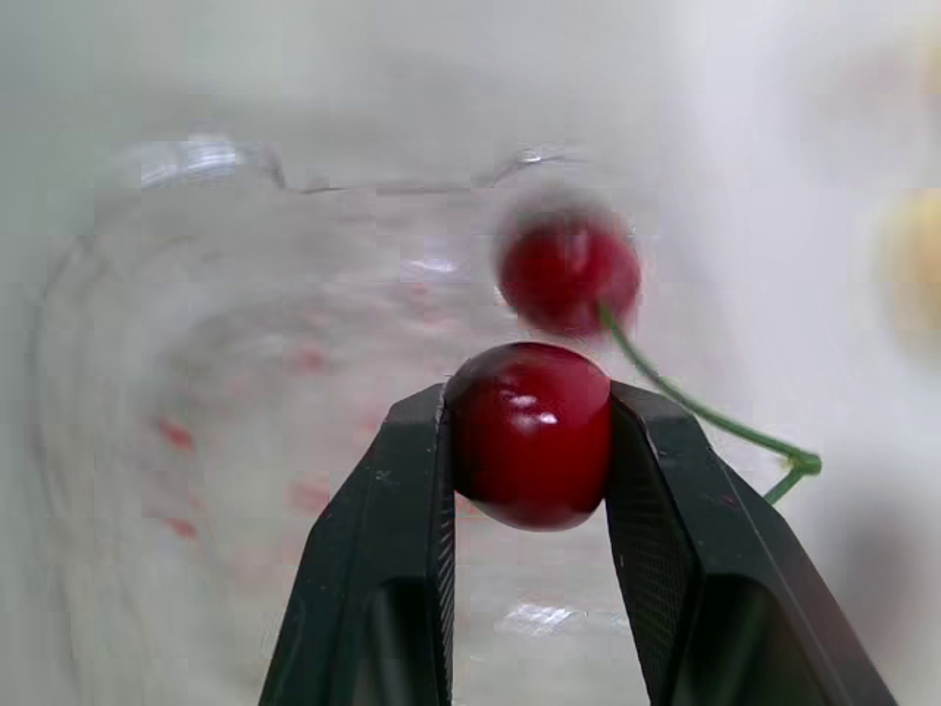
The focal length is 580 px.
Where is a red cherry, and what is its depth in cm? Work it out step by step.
Position in the image: (527, 403)
Edges: (526, 343), (531, 528)
Size in pixels = √((531 - 526)² + (528 - 343)²) = 185 px
True size ≈ 2.8 cm
Distance = focal length × true size / size in pixels = 580 × 2.8 / 185 = 8.8 cm
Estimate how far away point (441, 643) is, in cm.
6.2
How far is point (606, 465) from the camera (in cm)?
8.6
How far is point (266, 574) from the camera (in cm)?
16.6
